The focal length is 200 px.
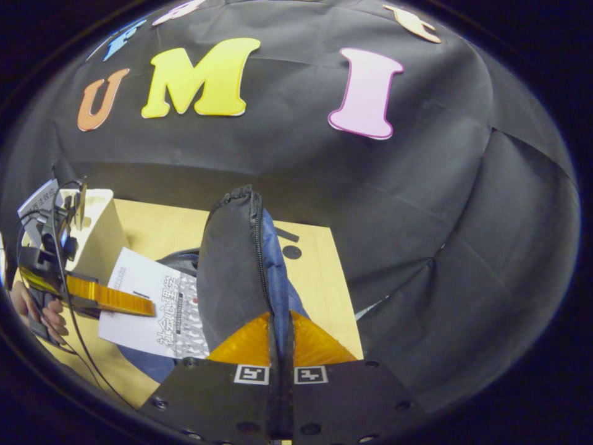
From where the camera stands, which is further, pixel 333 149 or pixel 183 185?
pixel 183 185

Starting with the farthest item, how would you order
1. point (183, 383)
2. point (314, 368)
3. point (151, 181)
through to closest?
point (151, 181) > point (314, 368) > point (183, 383)

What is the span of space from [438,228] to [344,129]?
478 millimetres

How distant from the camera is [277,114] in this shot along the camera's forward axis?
461mm

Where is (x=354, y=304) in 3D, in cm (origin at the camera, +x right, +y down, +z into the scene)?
(29.8, 45.1, 91.2)

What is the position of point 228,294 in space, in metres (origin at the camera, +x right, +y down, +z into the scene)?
(-0.054, 0.066, 0.149)

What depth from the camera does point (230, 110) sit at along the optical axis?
0.460 meters

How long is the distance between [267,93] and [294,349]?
0.574m

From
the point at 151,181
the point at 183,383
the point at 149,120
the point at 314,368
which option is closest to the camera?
the point at 183,383

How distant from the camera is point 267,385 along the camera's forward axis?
0.052m

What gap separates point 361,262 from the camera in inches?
29.32

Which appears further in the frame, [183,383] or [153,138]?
[153,138]

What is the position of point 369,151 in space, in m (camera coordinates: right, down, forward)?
(0.201, -0.223, 0.508)

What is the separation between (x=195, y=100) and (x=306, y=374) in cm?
67.1

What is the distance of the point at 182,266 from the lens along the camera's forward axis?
0.401 meters

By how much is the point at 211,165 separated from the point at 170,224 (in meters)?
0.261

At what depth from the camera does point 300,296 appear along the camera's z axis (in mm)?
462

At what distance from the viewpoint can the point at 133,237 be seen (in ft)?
1.590

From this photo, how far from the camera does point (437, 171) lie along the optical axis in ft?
1.630

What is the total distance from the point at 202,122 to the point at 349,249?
688 mm

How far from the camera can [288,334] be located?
0.105m

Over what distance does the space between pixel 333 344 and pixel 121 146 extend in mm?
866
